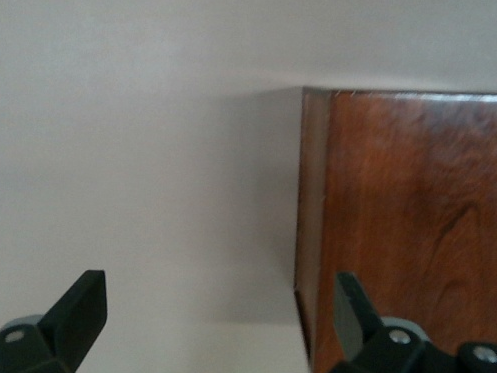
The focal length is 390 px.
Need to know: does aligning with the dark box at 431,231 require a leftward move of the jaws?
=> Nope
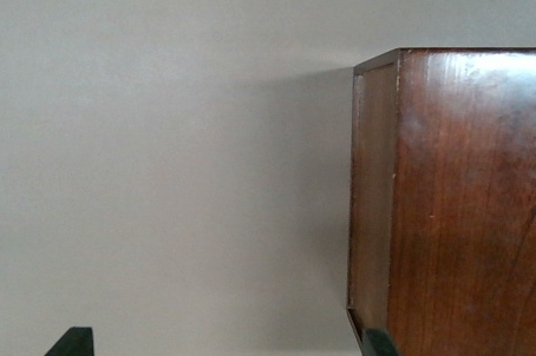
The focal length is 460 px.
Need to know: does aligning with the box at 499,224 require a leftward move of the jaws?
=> Nope
